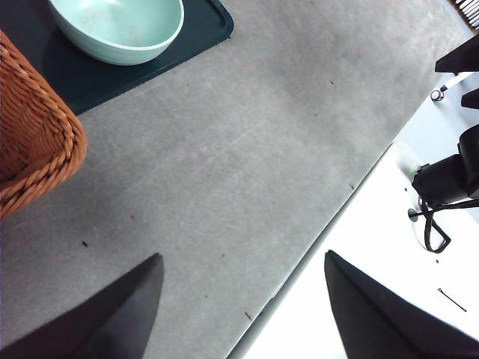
**Is 300 millimeters more than the distance from the fingertips to the black stand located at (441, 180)? Reply YES or NO.**
NO

**Is 200 millimeters more than the distance from the fingertips to the bowl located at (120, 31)? Reply YES or NO.**
NO

